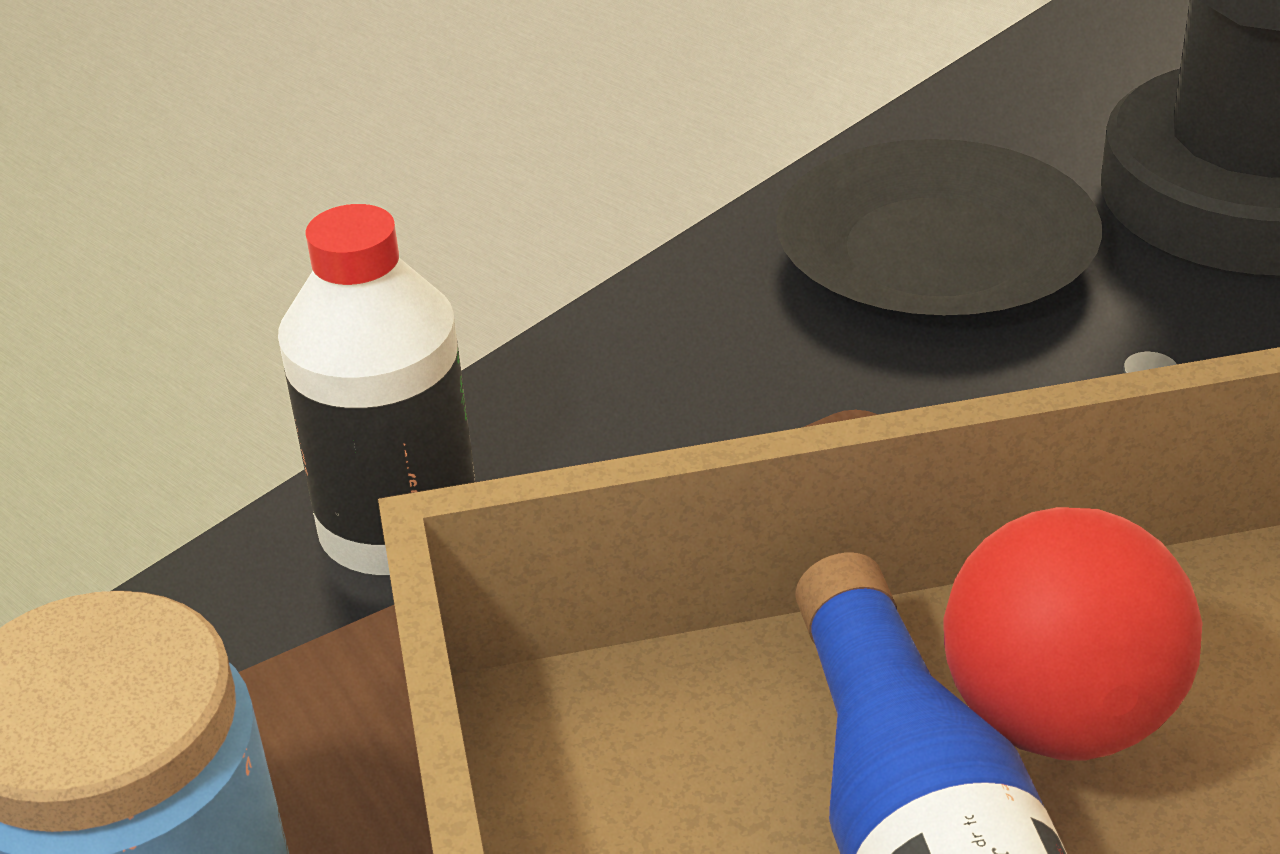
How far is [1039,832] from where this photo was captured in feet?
1.770

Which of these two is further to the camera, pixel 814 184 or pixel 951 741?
pixel 814 184

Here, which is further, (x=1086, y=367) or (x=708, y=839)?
(x=1086, y=367)

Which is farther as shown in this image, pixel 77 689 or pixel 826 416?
pixel 826 416

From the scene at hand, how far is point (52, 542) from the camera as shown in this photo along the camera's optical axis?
198.2cm

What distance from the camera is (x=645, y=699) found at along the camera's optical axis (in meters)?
0.659

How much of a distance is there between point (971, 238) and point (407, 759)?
367mm

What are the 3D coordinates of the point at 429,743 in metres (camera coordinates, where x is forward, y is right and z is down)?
(0.551, -0.059, 0.089)

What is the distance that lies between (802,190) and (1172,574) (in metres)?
0.355

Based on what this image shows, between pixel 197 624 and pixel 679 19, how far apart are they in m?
2.387

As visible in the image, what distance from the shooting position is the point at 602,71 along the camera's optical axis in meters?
2.698

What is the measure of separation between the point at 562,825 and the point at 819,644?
10.0 cm

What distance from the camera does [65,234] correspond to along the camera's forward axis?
2436mm

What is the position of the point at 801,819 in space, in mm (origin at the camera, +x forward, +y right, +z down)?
(615, 51, 123)

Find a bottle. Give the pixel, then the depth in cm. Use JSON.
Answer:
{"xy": [371, 382], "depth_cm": 66.3}

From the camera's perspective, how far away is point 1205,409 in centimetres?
66.8

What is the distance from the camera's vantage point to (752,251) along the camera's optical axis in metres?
0.873

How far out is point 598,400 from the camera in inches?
31.24
